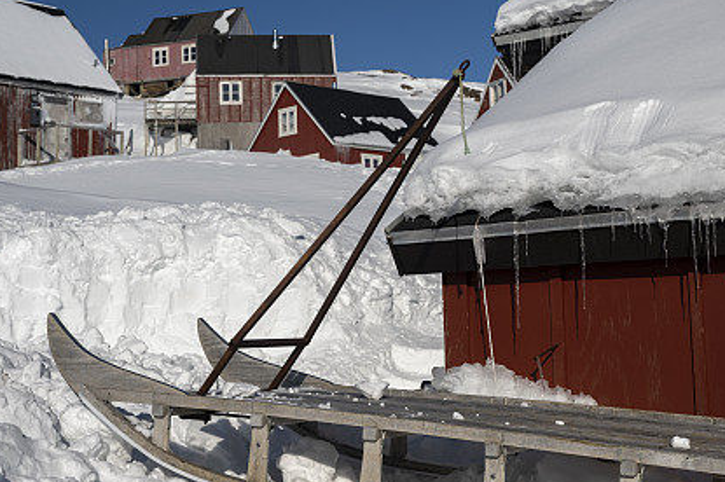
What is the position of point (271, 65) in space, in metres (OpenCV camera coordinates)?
(-4.96, -9.76, 50.59)

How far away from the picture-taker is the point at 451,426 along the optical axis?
4.95 metres

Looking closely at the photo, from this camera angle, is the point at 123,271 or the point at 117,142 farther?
the point at 117,142

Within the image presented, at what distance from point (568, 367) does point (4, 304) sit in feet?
21.3

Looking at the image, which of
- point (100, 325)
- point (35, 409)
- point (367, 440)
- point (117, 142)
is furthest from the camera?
point (117, 142)

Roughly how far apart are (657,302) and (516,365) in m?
1.26

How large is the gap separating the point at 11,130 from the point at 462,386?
2309 cm

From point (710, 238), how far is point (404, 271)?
7.82 ft

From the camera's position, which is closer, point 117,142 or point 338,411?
point 338,411

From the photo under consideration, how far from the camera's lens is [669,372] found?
19.4 ft

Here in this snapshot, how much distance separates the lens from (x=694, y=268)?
5758 millimetres

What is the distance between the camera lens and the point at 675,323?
5.88m

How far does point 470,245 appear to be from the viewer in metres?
6.44

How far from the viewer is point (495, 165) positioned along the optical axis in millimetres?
5976

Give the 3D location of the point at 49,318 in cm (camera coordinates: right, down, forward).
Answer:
(-256, 63, 784)

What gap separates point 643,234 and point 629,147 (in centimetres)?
58

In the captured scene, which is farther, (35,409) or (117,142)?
(117,142)

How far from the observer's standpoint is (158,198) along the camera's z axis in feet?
51.8

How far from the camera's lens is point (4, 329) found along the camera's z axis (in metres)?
9.89

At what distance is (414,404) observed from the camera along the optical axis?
598 cm

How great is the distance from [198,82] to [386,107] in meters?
12.9

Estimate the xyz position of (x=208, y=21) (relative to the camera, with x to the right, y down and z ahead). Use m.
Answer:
(-10.50, -15.16, 63.19)

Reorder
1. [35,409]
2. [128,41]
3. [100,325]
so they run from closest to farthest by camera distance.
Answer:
[35,409] → [100,325] → [128,41]
